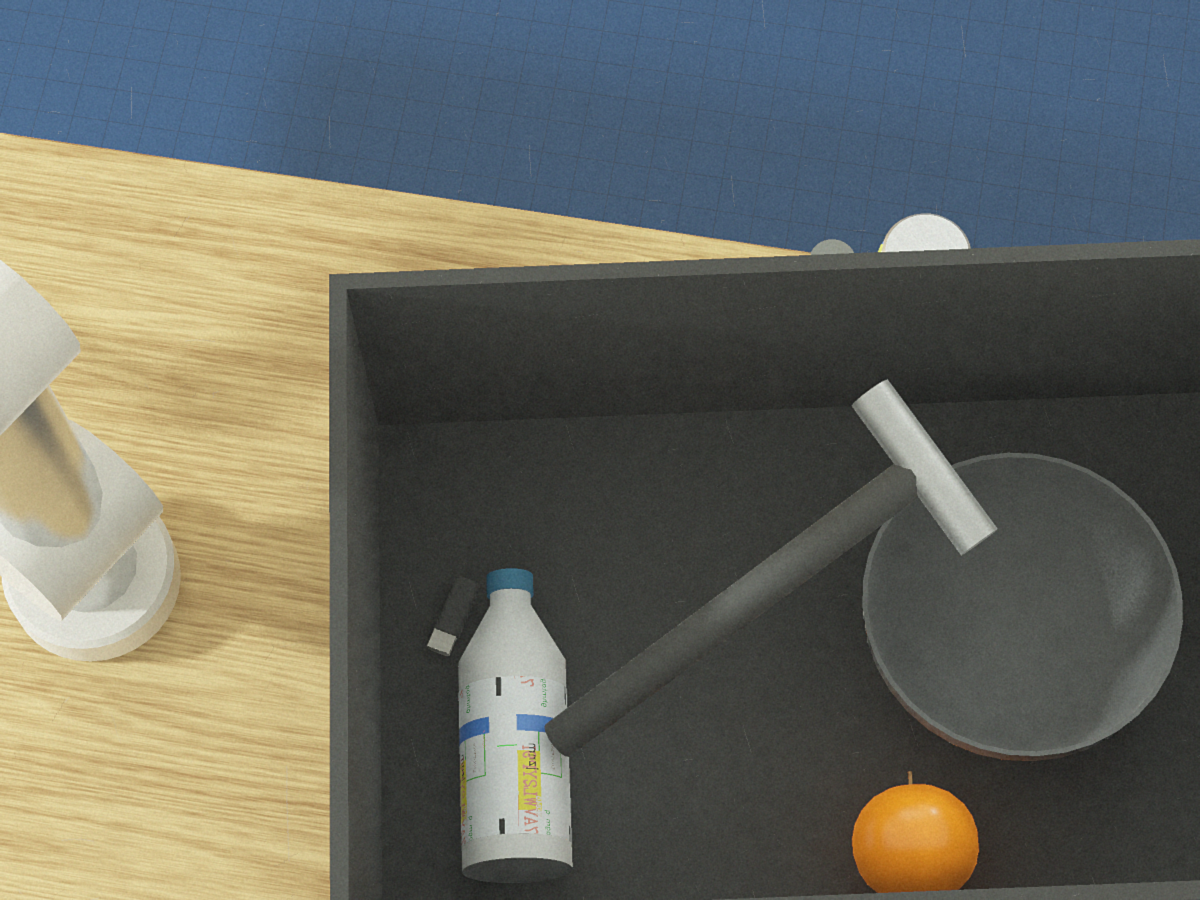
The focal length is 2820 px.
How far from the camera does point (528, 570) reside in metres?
1.85

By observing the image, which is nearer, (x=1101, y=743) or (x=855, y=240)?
(x=1101, y=743)

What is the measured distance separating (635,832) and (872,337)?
348 mm

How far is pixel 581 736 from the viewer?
5.683 feet

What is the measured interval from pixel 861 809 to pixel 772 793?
0.06 m

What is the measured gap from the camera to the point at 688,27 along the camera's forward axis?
2698mm

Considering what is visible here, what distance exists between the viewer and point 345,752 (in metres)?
1.59

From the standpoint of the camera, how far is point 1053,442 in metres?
1.88

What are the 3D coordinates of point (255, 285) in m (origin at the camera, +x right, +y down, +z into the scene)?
(-0.237, -0.113, 1.938)

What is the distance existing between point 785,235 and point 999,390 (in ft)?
2.49

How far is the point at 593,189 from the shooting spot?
2636mm

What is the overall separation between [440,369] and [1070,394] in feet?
1.39

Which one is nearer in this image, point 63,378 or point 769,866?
point 769,866

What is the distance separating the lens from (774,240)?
261.3 centimetres

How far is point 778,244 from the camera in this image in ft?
8.57

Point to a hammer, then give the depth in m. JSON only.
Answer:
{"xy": [792, 565], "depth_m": 1.688}

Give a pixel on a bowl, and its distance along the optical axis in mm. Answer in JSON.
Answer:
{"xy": [1025, 611], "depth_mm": 1835}

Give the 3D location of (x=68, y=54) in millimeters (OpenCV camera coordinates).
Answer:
(-508, -378, 2698)

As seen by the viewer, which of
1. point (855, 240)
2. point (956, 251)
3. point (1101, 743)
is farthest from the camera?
point (855, 240)
